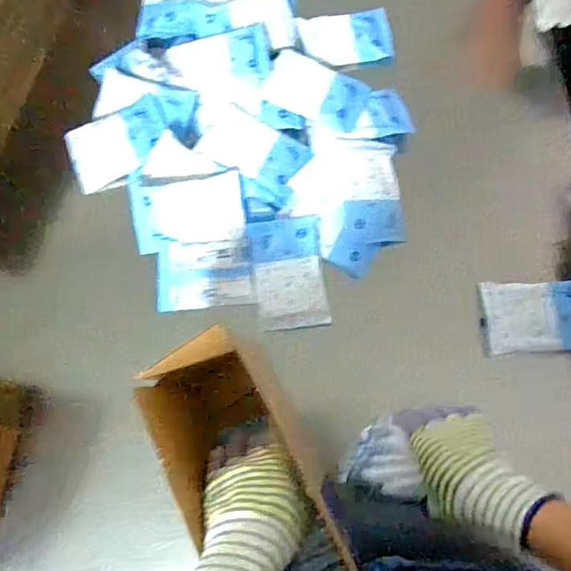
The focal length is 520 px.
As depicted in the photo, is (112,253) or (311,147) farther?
(112,253)

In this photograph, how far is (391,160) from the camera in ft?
2.184

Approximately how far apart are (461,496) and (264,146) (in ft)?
1.515

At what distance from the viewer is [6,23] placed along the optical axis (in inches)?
25.93

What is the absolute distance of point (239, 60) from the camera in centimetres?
69.1

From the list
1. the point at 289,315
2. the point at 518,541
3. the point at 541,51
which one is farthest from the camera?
the point at 541,51

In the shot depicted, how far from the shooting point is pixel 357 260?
64.5 centimetres

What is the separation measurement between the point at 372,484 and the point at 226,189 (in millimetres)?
374

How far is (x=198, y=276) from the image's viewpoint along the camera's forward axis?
0.646 metres

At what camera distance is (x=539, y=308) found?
24.17 inches

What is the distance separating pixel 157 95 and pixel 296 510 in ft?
1.809

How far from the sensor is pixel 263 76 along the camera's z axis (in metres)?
0.689

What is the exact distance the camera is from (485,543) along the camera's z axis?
42.8 cm

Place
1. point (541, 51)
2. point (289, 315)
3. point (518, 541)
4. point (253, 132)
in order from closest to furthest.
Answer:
1. point (518, 541)
2. point (289, 315)
3. point (253, 132)
4. point (541, 51)

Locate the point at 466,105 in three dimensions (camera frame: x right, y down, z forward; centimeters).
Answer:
(33.7, -33.6, 95.0)

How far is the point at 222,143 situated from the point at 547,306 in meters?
0.448

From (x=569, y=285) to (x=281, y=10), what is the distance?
54.2cm

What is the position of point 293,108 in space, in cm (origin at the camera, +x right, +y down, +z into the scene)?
(1.0, -23.9, 69.0)

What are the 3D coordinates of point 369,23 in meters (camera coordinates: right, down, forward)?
(0.124, -0.388, 0.750)

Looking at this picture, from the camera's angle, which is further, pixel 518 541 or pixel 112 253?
pixel 112 253

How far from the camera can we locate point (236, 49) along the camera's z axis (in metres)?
0.697

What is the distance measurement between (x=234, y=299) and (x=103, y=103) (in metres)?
0.339

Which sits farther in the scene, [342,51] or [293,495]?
[342,51]
